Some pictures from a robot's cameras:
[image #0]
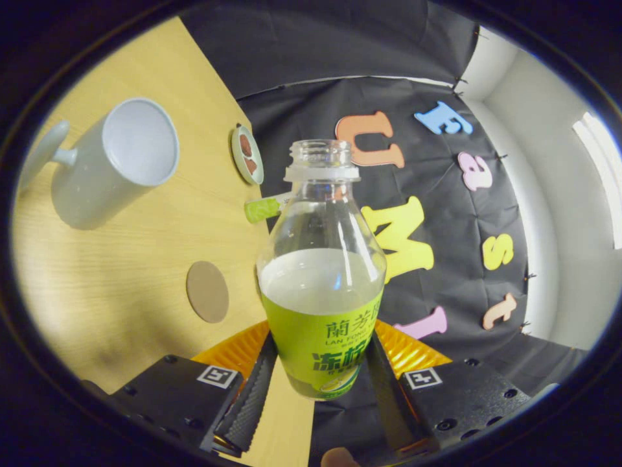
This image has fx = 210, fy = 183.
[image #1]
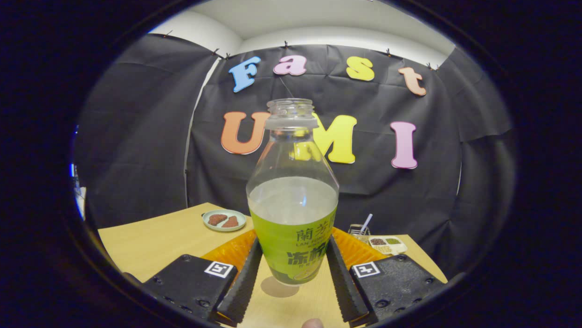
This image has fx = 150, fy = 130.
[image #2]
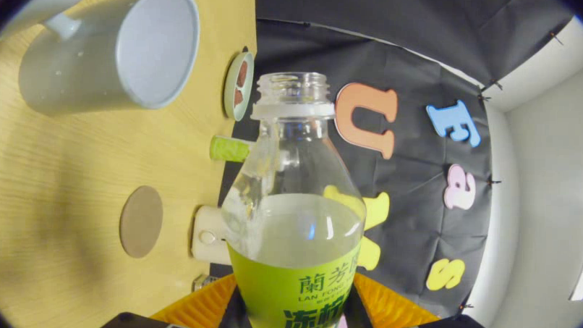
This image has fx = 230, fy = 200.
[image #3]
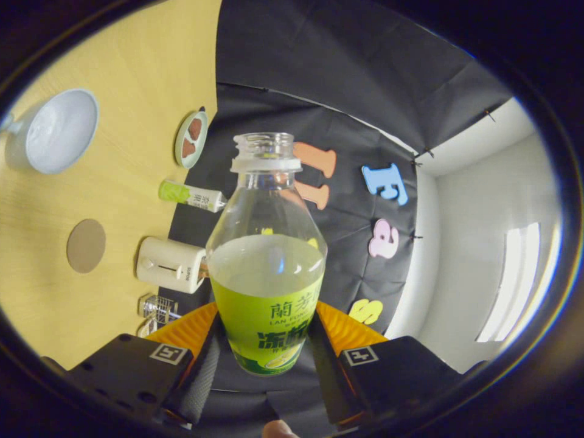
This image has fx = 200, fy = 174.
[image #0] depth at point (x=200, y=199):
36.4 centimeters
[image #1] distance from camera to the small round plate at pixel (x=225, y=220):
60.0 centimeters
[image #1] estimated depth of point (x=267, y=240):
9.4 centimeters
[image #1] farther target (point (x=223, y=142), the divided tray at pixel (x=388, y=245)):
Point (x=223, y=142)
